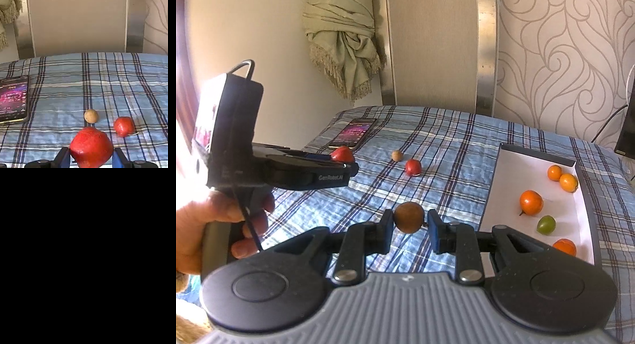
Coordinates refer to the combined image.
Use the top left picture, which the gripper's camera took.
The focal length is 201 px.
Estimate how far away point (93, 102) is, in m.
0.376
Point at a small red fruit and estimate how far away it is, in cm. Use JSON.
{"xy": [124, 126], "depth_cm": 29.1}
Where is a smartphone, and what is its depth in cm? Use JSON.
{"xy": [10, 99], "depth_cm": 37.5}
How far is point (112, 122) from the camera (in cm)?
33.0
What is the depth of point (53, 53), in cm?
60.3
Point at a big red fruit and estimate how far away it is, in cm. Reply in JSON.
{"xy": [91, 149], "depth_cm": 14.1}
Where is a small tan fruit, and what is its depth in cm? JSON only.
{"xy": [90, 116], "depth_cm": 32.2}
